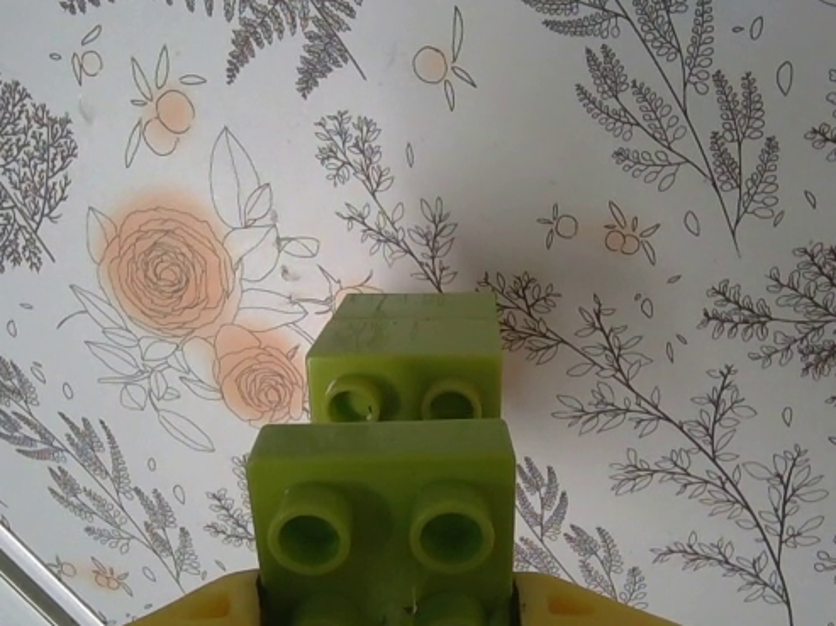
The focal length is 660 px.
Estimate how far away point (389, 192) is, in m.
0.172
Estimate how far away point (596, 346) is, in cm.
17.9
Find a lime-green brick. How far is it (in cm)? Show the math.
Pixel: (382, 519)
Opposite edges: (263, 592), (511, 592)
Size in the image = 511 − 263 = 248 px
Real size ≈ 3.2 cm
Distance = focal length × real size / size in the image = 660 × 3.2 / 248 = 8.5 cm
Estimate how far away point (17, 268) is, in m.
0.193
